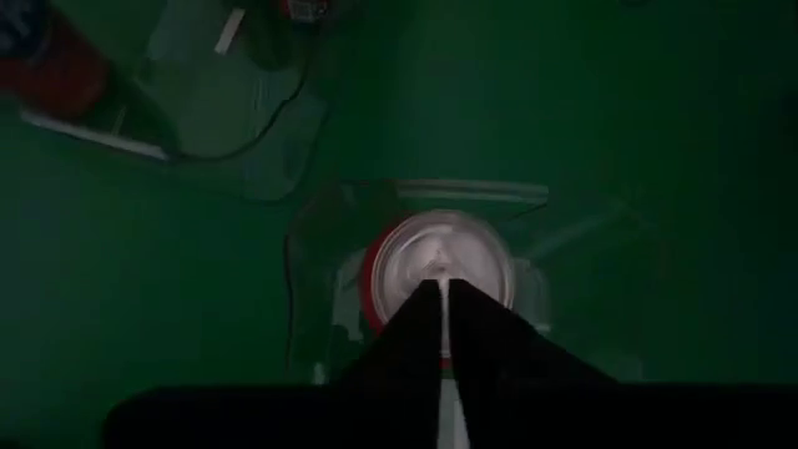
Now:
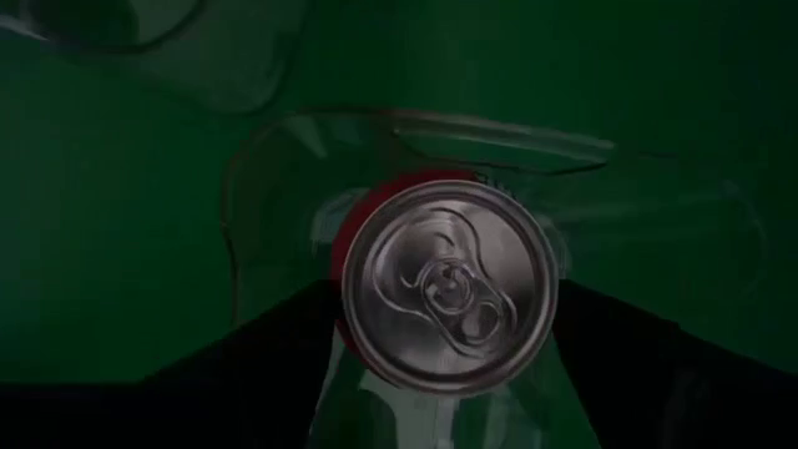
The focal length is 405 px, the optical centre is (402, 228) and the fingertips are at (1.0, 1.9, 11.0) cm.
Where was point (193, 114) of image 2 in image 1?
[241, 204]
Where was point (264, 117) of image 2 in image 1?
[293, 202]
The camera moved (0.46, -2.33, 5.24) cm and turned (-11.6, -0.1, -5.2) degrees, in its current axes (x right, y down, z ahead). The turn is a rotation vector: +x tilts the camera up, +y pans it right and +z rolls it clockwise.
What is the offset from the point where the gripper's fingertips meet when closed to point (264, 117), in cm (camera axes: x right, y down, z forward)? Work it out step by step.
In image 1: (293, 202)
Lens distortion: small
Without the rotation = (293, 202) rotated by (11.6, 0.1, 5.2) degrees = (296, 107)
Parallax in x = 296 - 264 = 32 px
Pixels from centre = 296 - 402 = -106 px
Depth = (focal length * move right - pixels from centre * move ahead) / parallax = (405 * 0.46 - (-106) * 5.24) / 32 = (186.3 - (-555.44)) / 32 = 741.74 / 32 = 23.2 cm
Right of the camera = (x - centre x) * depth / focal length = (264 - 402) * 23.2 / 405 = -7.9 cm
Down from the camera = (y - centre y) * depth / focal length = (117 - 228) * 23.2 / 405 = -6.4 cm
From the fingertips = (right, down, depth) - fingertips = (-7.9, -6.4, 23.2) - (1.0, 1.9, 11.0) = (-8.9, -8.3, 12.2) cm
Would closing now pinch that exact spot? no
